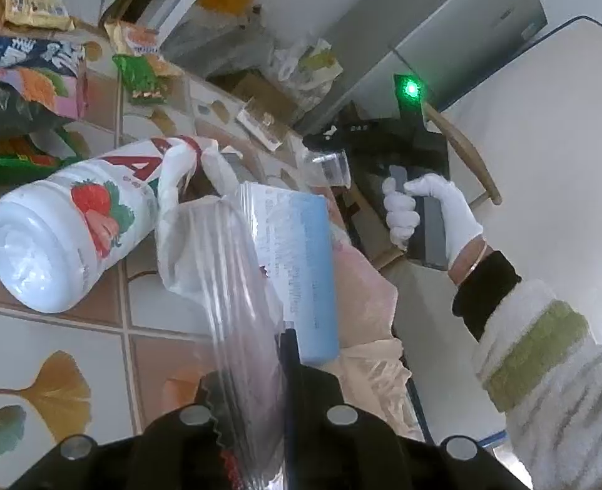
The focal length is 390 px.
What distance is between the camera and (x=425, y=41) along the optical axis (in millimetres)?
1629

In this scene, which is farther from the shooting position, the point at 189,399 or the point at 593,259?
the point at 593,259

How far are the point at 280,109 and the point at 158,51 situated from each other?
48.20 inches

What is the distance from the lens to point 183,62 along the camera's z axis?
127.3cm

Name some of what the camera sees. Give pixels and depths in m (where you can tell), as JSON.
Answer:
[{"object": "white strawberry-print bottle", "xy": [68, 238], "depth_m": 0.145}, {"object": "cup", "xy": [328, 169], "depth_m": 0.489}, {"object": "clear plastic wrapper", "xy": [243, 301]}]

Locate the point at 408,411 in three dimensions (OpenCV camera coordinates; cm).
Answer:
(12.1, 18.2, 38.4)

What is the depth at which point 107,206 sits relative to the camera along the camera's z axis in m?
0.174

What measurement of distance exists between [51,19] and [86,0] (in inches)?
40.44

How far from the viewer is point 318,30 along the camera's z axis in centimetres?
206.7

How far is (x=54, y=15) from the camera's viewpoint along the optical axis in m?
0.310

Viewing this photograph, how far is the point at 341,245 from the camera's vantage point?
0.341 metres

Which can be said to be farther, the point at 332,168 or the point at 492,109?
the point at 492,109

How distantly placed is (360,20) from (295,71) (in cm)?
67.8

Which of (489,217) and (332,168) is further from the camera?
(489,217)

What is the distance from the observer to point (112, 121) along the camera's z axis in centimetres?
31.7

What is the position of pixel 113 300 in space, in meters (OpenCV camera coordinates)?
(-0.115, 0.034, 0.215)

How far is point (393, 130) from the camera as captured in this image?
38.8 centimetres

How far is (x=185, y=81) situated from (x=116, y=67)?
0.399ft
